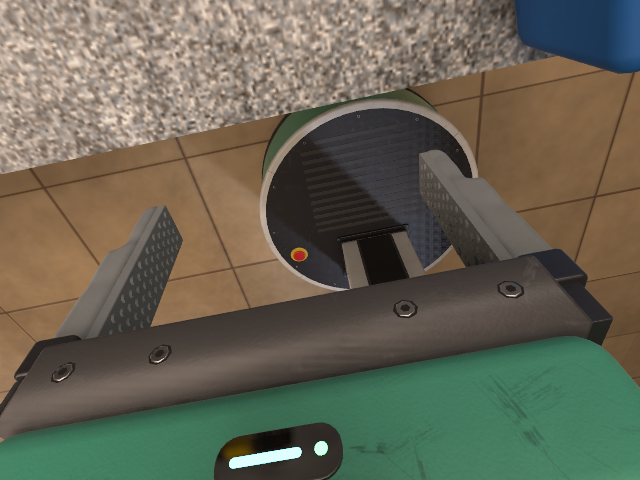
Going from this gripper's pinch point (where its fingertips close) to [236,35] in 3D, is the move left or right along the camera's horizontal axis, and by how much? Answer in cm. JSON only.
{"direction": "left", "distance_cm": 5.1}

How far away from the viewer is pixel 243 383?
0.066 m

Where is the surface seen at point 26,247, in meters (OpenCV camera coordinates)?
(-0.999, 0.026, 1.246)

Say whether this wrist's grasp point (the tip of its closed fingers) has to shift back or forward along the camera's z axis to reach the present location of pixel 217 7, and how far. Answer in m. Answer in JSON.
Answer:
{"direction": "forward", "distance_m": 0.096}

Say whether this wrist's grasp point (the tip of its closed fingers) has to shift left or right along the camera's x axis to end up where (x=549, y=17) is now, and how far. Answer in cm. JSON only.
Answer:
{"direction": "right", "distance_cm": 15.7}

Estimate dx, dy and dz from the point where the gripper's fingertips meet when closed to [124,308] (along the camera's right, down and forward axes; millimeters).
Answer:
(-50, 40, -48)

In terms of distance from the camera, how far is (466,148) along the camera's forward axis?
87.4cm

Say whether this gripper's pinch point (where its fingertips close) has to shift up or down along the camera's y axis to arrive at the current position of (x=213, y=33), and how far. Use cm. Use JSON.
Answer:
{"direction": "up", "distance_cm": 13.3}

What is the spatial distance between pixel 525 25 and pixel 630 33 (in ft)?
0.298

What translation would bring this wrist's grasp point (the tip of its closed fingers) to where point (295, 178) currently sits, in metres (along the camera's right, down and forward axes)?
(-0.048, -0.130, 0.719)

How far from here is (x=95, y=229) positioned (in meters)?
1.227

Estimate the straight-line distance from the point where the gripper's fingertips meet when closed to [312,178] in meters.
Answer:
0.733

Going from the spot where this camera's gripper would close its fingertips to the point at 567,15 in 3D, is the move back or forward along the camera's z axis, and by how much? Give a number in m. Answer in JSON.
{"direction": "forward", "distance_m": 0.053}

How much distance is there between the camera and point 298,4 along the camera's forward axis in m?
0.263

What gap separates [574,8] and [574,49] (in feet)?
0.076

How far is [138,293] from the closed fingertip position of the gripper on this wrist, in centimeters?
7.4

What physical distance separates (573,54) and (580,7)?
29 millimetres

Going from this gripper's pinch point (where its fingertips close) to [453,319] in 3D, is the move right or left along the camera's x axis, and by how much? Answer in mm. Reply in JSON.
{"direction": "right", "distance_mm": 36}

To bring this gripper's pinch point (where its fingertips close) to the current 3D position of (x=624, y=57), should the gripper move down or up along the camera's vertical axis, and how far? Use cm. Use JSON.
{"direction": "up", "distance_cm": 7.8}

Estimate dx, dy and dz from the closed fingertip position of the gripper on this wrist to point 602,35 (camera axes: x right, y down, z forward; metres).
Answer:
(0.163, -0.091, 0.033)
